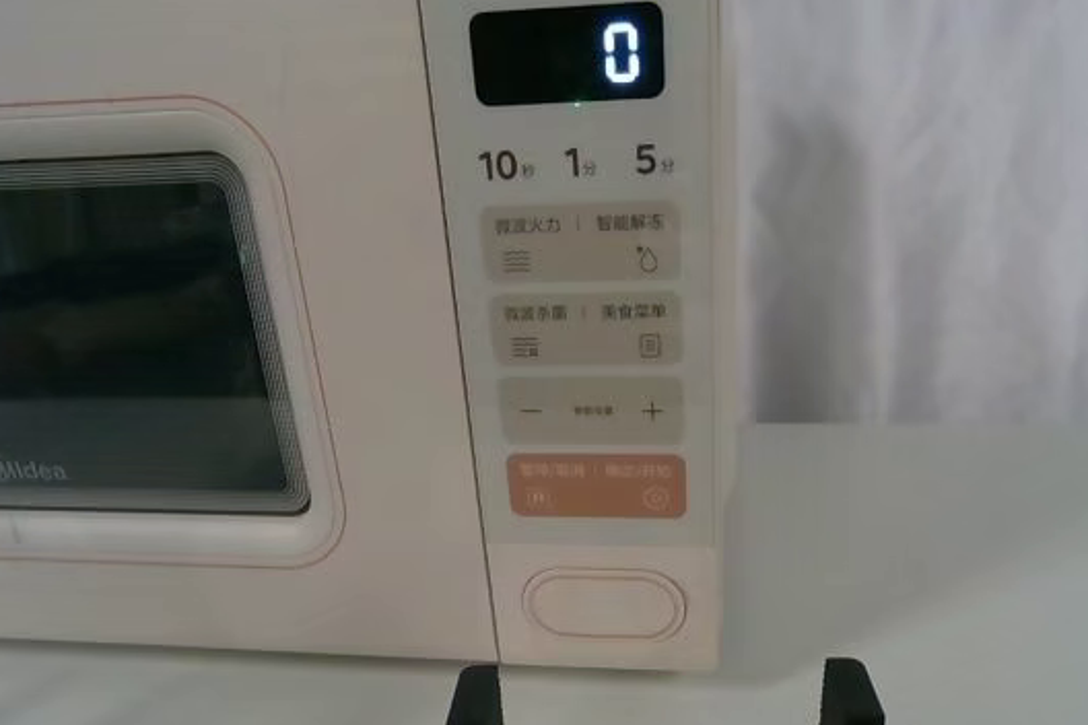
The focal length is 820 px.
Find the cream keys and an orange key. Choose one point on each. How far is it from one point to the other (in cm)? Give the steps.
Cream keys: at (584, 312), depth ≈ 24.5 cm
Orange key: at (598, 487), depth ≈ 26.7 cm
Offset across the image ≈ 5.5 cm
Depth offset = 26.7 - 24.5 = 2.2 cm
Distance = √(offset across the image² + depth offset²) = √(5.5² + 2.2²) = 5.9 cm
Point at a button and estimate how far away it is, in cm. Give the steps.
Pixel: (606, 606)
Edge pixels: (524, 601), (684, 605)
Size in pixels = √((684 - 524)² + (605 - 601)²) = 160 px
True size ≈ 5.7 cm
Distance from the camera = focal length · true size / size in pixels = 820 · 5.7 / 160 = 29.2 cm
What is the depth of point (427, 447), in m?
0.269
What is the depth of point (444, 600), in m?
0.293
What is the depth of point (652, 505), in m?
0.267
